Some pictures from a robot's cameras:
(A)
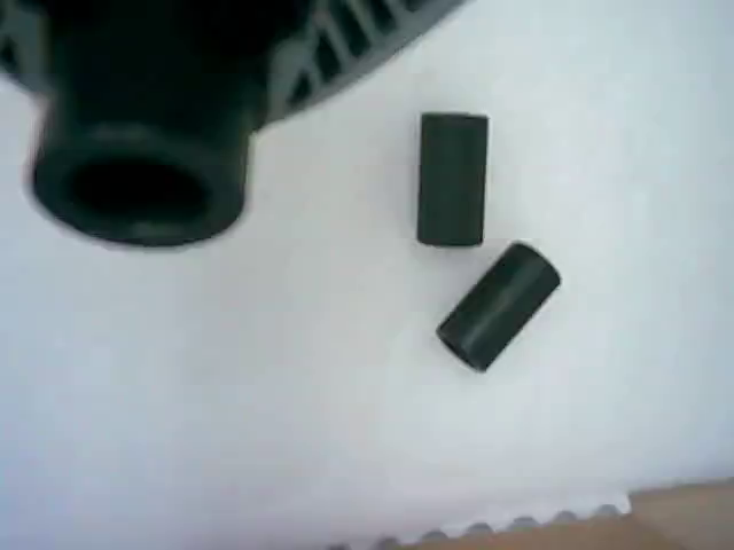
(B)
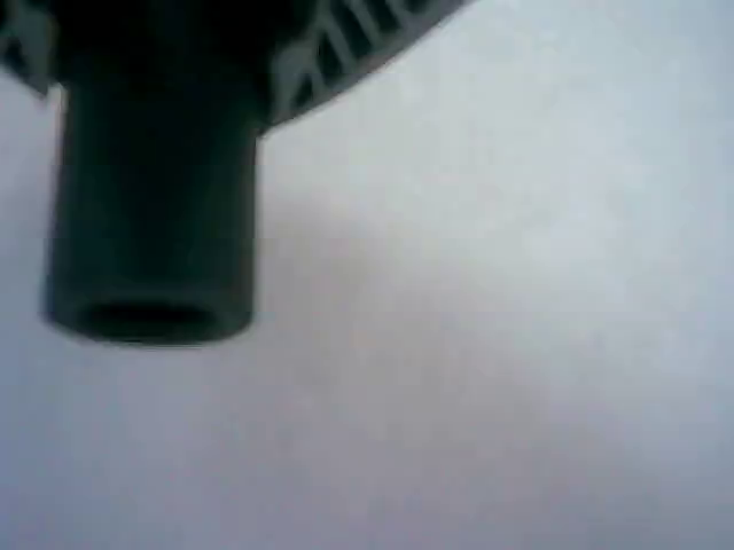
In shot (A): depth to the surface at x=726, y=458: 22 cm
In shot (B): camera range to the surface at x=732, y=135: 14 cm
